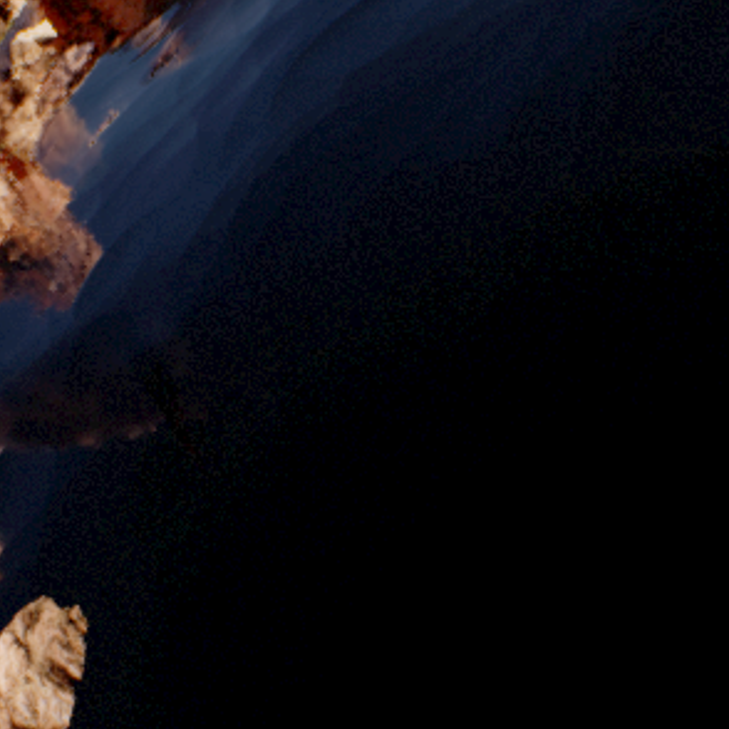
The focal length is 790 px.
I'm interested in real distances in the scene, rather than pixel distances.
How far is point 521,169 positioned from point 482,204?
723 mm

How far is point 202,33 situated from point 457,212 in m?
13.7

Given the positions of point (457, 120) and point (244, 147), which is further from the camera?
point (244, 147)

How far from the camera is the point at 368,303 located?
468 inches

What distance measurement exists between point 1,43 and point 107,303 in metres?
26.7

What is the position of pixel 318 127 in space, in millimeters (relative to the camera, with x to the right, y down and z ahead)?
(-952, -4514, 15707)

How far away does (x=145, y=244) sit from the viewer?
17077 millimetres

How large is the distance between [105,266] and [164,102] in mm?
5786

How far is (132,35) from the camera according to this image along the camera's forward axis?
25.8 metres

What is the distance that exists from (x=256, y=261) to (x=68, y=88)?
16534mm

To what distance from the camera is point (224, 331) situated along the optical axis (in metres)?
13.5

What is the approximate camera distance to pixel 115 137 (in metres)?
21.7

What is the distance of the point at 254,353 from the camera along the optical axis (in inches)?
501

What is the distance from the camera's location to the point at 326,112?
15.9 m

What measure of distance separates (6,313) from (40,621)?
10.0 meters

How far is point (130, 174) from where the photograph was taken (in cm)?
1967

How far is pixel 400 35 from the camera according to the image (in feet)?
52.4

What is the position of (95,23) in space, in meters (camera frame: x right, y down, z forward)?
(-9.83, -12.20, 29.12)

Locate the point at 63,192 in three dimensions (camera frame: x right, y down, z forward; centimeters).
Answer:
(-830, -464, 2162)
